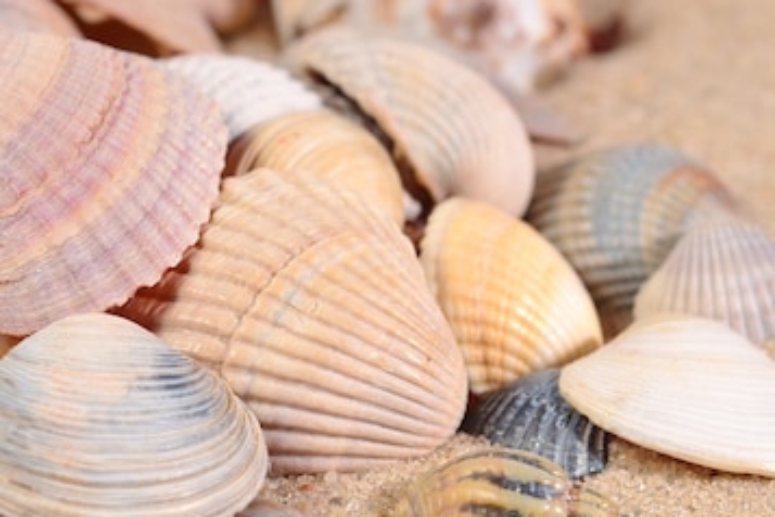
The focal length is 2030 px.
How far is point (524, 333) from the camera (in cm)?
21.8
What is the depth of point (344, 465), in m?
0.205
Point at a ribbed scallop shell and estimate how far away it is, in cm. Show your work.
Pixel: (313, 326)
Edge pixels: (209, 222), (443, 439)
Span in the image = √((443 − 209)² + (439 − 222)²) = 319 px
Physical span ≈ 3.2 cm
Depth = focal length × physical span / span in the image = 2030 × 3.2 / 319 = 20.4 cm
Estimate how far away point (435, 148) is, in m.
0.235
